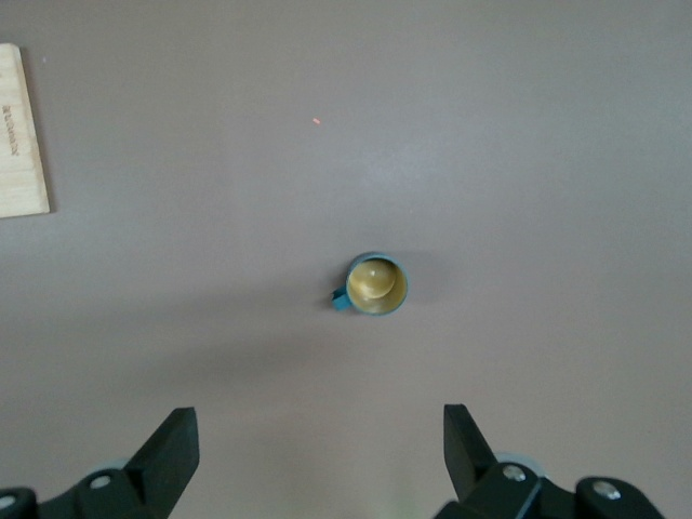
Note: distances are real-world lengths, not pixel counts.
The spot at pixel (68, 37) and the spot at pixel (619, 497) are 30.8 in apart.
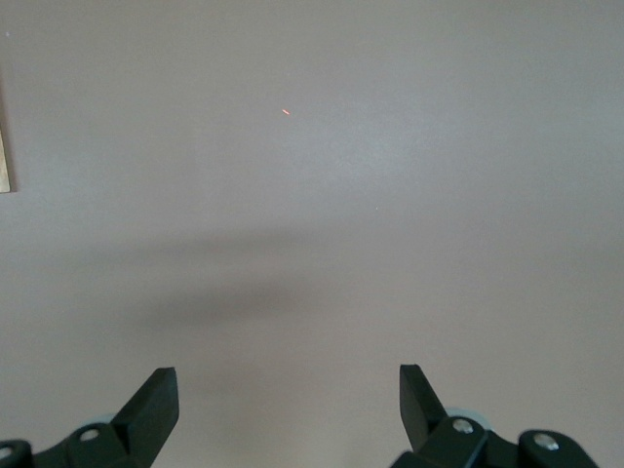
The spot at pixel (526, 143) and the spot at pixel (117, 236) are 24.5 in apart.
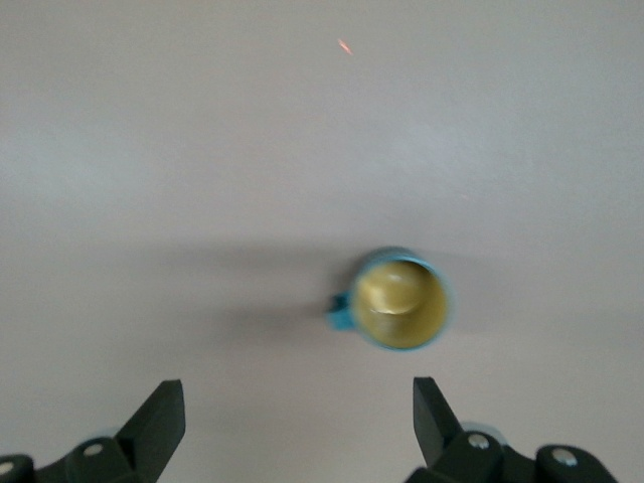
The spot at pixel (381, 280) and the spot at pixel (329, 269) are 2.2 in apart.
